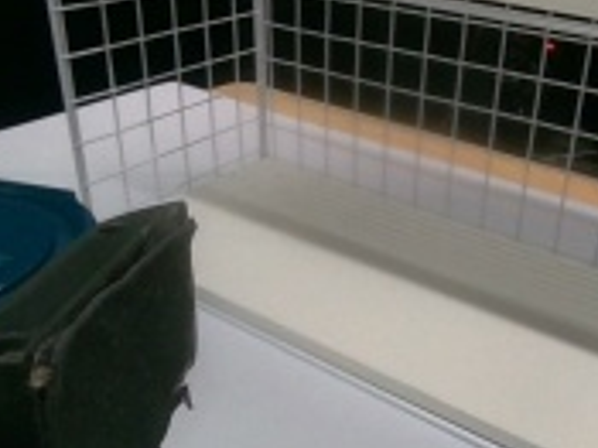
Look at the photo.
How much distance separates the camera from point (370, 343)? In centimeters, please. 36.9cm
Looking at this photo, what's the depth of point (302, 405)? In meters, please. 0.352m
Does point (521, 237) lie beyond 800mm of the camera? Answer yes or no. no
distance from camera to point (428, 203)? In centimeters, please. 51.2cm
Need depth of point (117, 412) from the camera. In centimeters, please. 7.9cm
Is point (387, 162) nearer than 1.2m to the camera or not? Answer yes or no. yes
